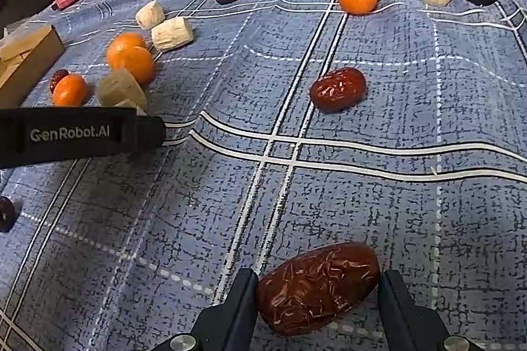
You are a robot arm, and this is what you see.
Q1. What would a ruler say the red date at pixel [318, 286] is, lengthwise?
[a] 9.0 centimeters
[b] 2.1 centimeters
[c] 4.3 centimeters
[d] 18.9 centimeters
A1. c

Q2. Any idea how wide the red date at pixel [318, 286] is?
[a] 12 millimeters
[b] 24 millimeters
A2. b

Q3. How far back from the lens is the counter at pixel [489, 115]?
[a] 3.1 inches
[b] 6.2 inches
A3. b

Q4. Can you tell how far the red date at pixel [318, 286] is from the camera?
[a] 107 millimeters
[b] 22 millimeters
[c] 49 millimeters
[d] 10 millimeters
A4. a

